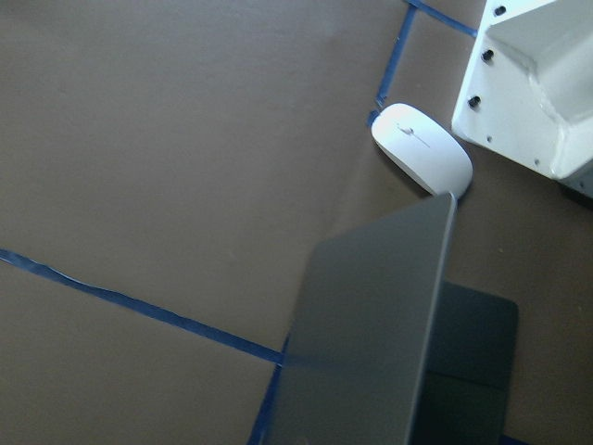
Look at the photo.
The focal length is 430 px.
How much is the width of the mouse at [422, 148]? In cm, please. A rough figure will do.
6 cm
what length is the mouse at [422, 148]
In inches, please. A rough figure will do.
4 in
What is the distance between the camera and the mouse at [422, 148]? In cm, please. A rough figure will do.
41 cm
